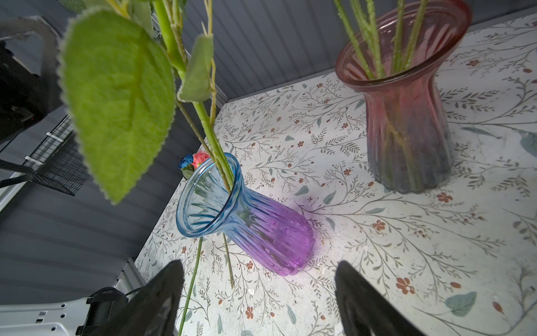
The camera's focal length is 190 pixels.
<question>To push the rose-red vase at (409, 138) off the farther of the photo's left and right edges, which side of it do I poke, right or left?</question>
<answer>Right.</answer>
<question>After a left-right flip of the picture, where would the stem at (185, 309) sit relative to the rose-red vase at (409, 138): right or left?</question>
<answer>Right.</answer>
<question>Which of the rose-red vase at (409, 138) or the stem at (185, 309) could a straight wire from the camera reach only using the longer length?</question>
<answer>The stem.</answer>
